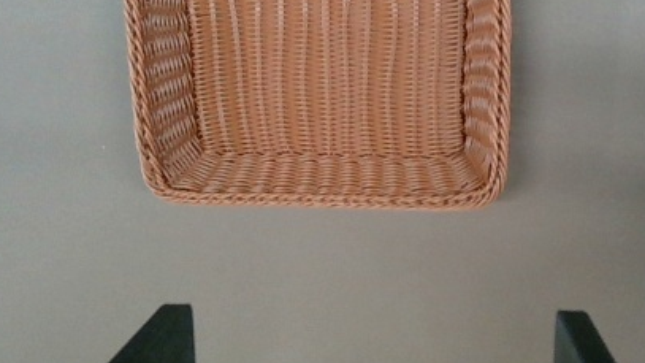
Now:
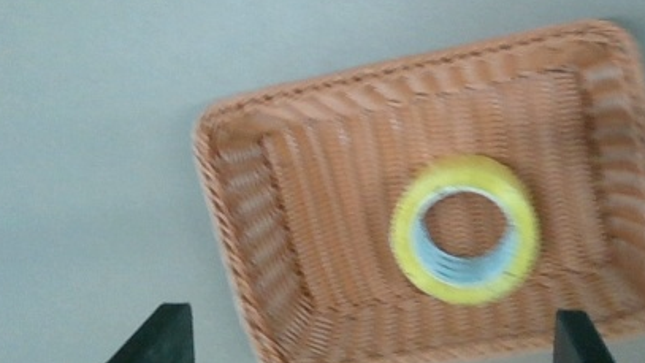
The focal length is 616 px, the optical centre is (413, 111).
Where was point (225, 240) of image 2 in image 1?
[136, 65]
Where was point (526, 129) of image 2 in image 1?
[414, 28]
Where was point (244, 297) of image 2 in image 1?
[143, 118]
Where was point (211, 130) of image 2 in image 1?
out of view
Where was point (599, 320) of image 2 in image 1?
[437, 194]
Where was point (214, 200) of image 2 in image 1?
[132, 27]
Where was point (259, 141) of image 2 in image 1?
out of view
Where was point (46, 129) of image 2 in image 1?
out of view
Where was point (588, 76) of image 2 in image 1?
out of view
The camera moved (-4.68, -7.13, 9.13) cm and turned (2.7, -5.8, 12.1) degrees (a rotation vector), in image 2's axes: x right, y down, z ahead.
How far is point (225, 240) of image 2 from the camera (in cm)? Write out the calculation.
Same point in image 1: (136, 65)
Lens distortion: small
Corrected for the turn = (136, 65) rotated by (-2.7, 5.8, -12.1) degrees = (207, 145)
Disparity in y = 145 - 240 = -95 px
Pixels from centre = 145 - 111 = 34 px
Depth = (focal length * move down - pixels from centre * move ahead) / disparity = (616 * (-7.13) - 34 * 9.13) / (-95) = (-4392.08 - 310.42) / (-95) = -4702.5 / (-95) = 49.5 cm
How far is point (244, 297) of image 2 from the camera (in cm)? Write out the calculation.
Same point in image 1: (143, 118)
Lens distortion: small
Corrected for the turn = (143, 118) rotated by (-2.7, 5.8, -12.1) degrees = (223, 194)
Disparity in y = 194 - 297 = -103 px
Pixels from centre = 194 - 111 = 83 px
Depth = (focal length * move down - pixels from centre * move ahead) / disparity = (616 * (-7.13) - 83 * 9.13) / (-103) = (-4392.08 - 757.79) / (-103) = -5149.87 / (-103) = 50.0 cm
